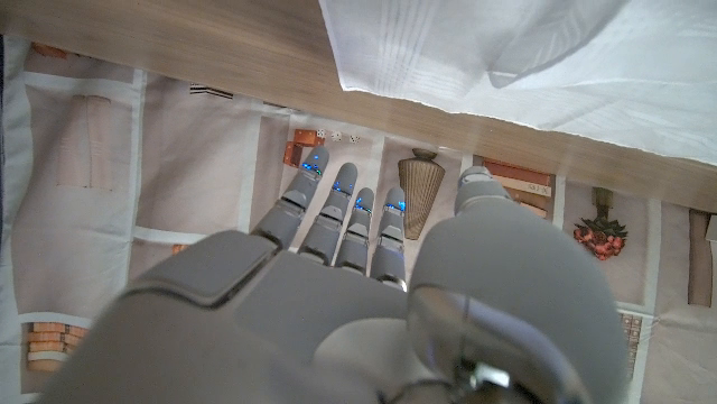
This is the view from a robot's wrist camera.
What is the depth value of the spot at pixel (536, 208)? About 397 millimetres from the camera.
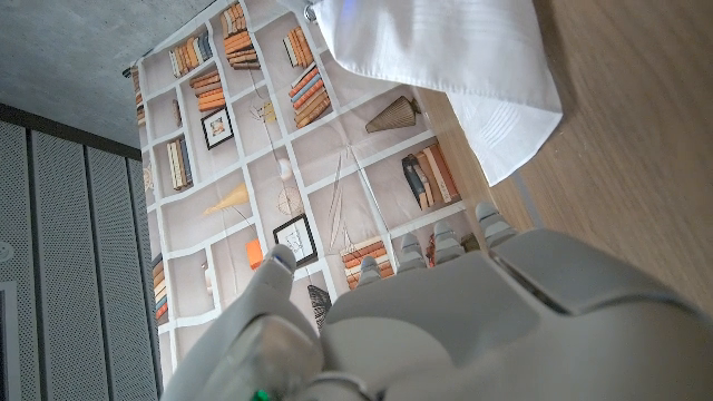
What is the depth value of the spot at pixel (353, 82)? About 638 millimetres from the camera.
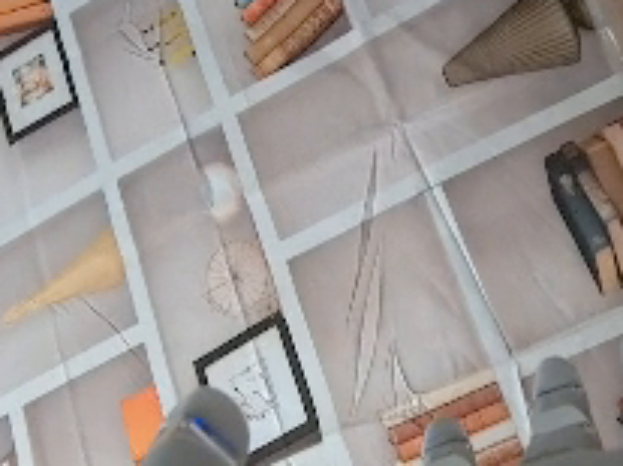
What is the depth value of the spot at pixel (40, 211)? About 732 millimetres from the camera.
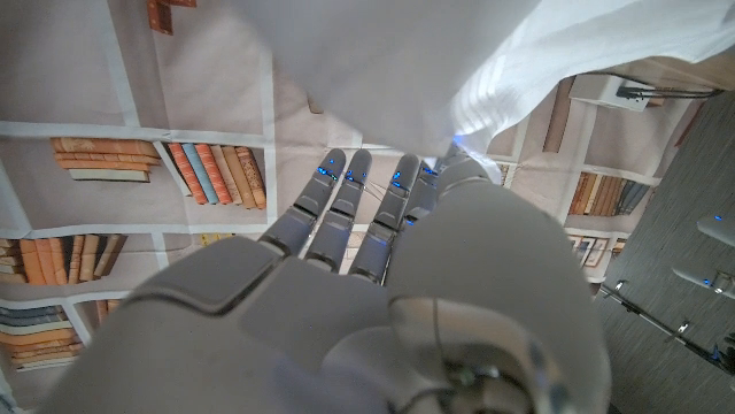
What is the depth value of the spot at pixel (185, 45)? About 350 millimetres from the camera.
